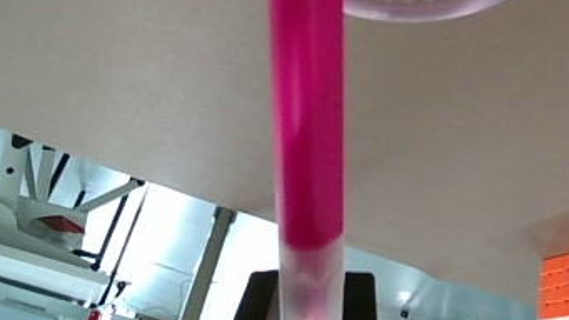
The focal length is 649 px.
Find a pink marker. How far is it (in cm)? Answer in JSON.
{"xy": [306, 19], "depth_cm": 10.1}
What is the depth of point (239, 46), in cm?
40.4
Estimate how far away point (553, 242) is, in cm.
58.3
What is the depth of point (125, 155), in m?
0.633
